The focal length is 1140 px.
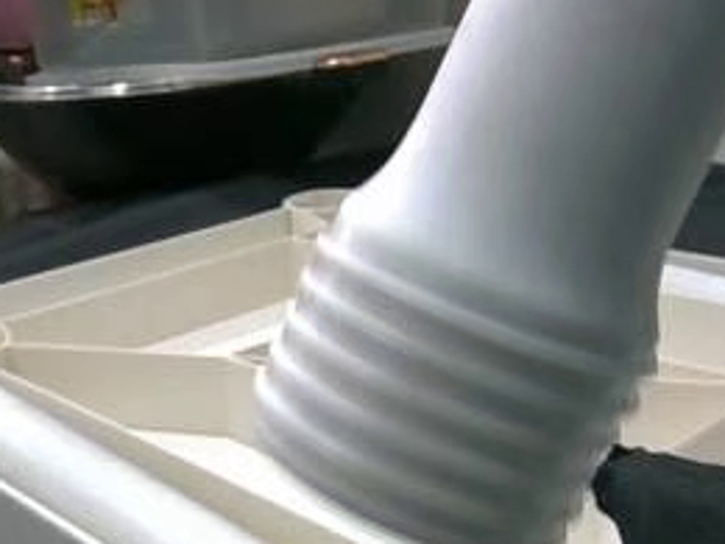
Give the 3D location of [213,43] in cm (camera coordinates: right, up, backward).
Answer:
(-10.3, 15.6, -78.7)

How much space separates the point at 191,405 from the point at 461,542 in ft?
0.954

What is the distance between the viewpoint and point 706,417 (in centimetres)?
36.2

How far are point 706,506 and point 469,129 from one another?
58mm

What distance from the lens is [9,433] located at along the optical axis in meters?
0.340

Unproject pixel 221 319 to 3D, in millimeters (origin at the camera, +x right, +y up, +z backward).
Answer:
(-66, -22, -531)

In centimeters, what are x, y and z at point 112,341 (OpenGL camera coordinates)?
(-10.9, -3.0, -48.6)

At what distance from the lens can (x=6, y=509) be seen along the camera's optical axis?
0.315 metres

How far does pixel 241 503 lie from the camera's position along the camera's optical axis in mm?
307

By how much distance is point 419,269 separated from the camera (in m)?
0.133

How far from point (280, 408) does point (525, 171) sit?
0.134 feet

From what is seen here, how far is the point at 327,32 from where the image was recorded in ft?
2.753

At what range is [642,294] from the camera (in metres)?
0.138

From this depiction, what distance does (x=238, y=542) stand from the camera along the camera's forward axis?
11.09 inches

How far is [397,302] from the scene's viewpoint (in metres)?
0.132
